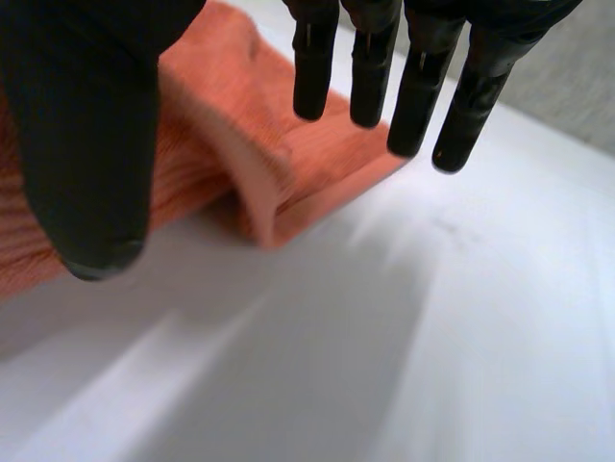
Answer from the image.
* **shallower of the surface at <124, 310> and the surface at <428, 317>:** The surface at <124, 310>
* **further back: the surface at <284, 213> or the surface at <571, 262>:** The surface at <571, 262>
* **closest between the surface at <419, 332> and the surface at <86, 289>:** The surface at <86, 289>
